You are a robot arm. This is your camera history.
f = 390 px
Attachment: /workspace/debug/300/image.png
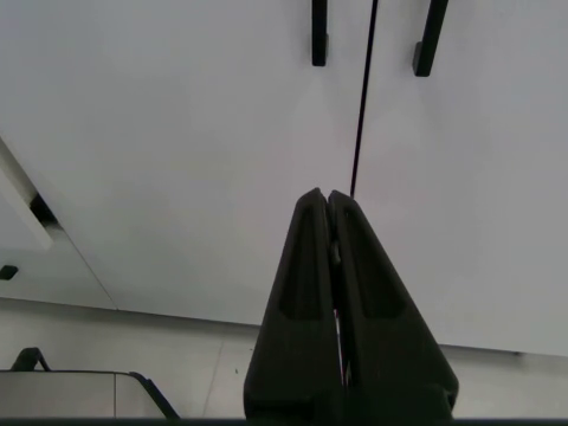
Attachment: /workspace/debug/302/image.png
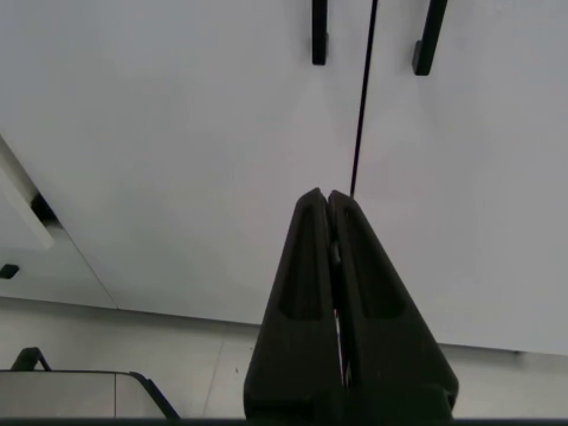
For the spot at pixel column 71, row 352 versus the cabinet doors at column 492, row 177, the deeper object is the spot at pixel column 71, row 352.
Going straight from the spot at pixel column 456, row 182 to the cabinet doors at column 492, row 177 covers 33 mm.
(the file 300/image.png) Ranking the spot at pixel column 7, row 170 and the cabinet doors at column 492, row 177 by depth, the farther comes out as the spot at pixel column 7, row 170.
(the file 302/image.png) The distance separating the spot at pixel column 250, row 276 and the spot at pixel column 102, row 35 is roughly 368 mm.
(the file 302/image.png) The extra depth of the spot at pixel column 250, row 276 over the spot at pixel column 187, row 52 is 268 mm.
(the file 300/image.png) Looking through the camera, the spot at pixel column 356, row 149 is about 358 mm away.
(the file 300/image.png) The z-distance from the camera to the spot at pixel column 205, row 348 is 733 mm.
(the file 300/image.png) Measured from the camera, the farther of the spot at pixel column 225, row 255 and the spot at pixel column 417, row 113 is the spot at pixel column 225, row 255.
